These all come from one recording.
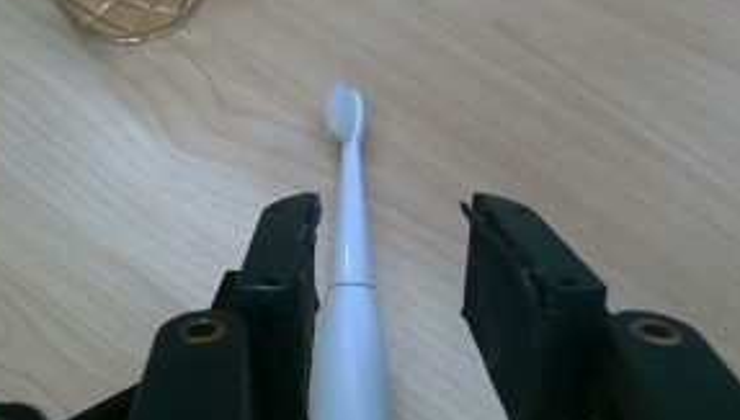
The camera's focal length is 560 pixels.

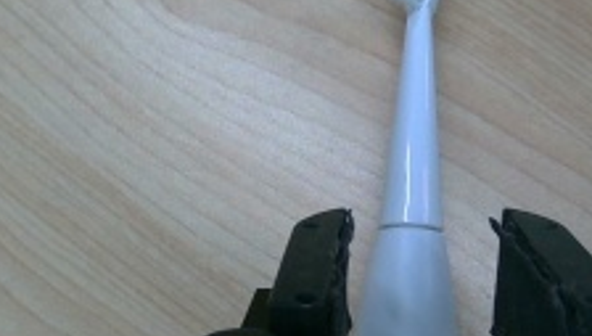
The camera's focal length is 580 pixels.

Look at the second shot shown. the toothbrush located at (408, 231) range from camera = 13.5 cm
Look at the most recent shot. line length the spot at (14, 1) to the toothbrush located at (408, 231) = 13.1 cm
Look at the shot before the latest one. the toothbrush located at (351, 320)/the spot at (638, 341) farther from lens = The toothbrush located at (351, 320)
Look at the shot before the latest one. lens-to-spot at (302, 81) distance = 23.9 cm
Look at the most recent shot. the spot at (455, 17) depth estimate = 16.0 cm
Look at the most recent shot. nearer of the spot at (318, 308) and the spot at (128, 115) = The spot at (318, 308)
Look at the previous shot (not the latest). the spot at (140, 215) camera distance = 21.2 cm
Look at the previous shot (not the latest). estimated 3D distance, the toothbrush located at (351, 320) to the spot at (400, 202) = 5.3 cm
